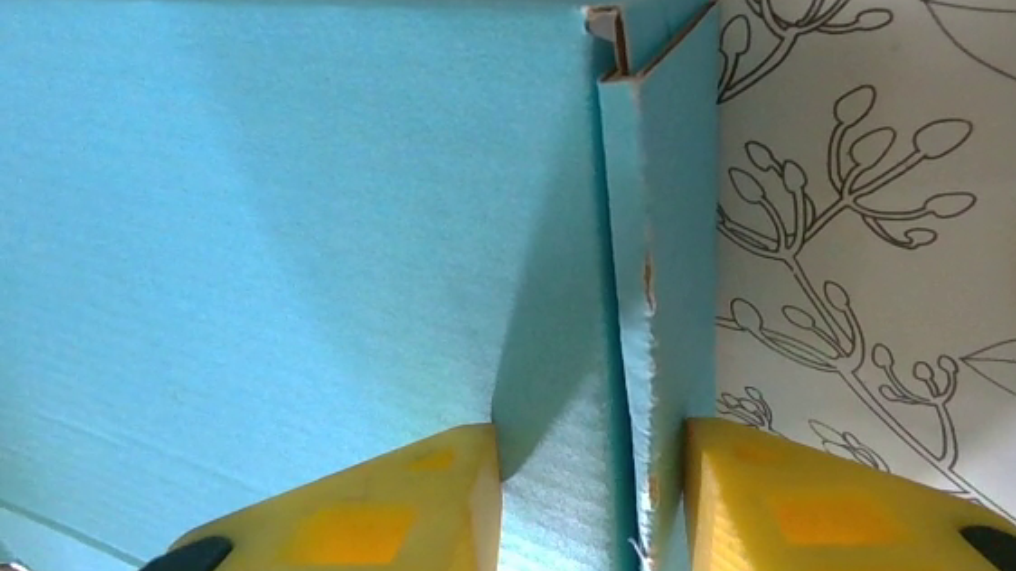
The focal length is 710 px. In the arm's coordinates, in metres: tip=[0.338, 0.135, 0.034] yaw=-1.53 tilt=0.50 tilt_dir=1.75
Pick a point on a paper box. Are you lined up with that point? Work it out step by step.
Paper box: pixel (322, 223)
Going straight down, the gripper lands at: (592, 454)
Gap right in the image ~ -0.036 m
Gap up in the image ~ 0.028 m
Image right, in the arm's axes = (cos(yaw), sin(yaw)) = (cos(-1.53), sin(-1.53)) = (0.041, -0.999)
Image up, in the arm's axes = (-sin(yaw), cos(yaw)) = (0.999, 0.041)
Move = gap right * image right + gap up * image up = -0.036 * (0.041, -0.999) + 0.028 * (0.999, 0.041) = (0.026, 0.037) m
Target = tip + move = (0.338, 0.135) + (0.026, 0.037) = (0.364, 0.172) m
Distance to move = sqrt(0.026**2 + 0.037**2) = 0.045 m
Lined up (within 0.02 m)? 0.045 >= 0.02, so no
